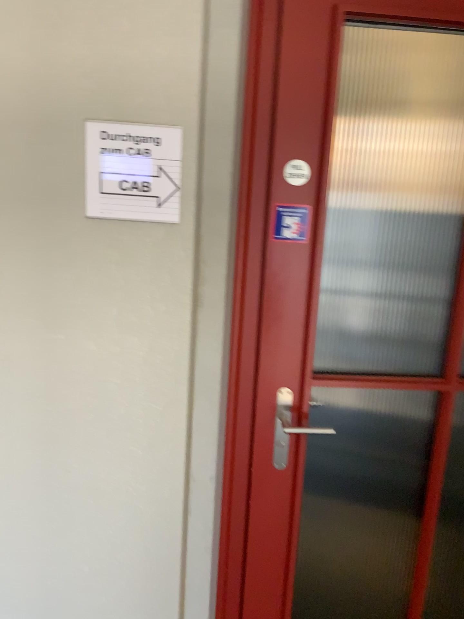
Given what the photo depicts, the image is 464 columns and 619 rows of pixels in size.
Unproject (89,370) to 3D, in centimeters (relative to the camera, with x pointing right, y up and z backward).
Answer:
(-35, -16, -127)

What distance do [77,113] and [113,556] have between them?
1118mm

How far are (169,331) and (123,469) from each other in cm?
39

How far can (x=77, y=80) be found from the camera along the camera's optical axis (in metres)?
1.13

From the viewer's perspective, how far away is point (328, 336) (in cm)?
388

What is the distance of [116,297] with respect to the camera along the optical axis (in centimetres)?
123

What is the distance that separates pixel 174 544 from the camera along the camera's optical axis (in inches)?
54.5

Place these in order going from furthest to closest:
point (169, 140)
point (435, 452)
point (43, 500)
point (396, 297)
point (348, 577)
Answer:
point (396, 297) > point (348, 577) > point (435, 452) > point (43, 500) > point (169, 140)

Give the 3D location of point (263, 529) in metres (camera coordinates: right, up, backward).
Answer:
(0.09, -0.64, -1.46)

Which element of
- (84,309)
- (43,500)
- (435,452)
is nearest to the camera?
(84,309)

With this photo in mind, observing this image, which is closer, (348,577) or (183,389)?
(183,389)

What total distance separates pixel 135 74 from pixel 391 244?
349cm

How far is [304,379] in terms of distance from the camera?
4.46 ft

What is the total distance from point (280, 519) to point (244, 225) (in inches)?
32.5

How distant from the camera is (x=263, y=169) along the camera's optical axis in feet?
4.11

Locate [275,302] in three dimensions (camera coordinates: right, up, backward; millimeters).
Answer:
(113, 1, -1321)

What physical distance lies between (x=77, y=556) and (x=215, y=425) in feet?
1.70

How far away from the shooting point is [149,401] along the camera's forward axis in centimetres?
130

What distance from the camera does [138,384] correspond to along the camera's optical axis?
129 cm

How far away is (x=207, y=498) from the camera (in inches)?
52.9

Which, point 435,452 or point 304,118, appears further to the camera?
point 435,452

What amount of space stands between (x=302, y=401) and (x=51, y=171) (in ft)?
2.77

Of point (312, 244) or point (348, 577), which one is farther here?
point (348, 577)
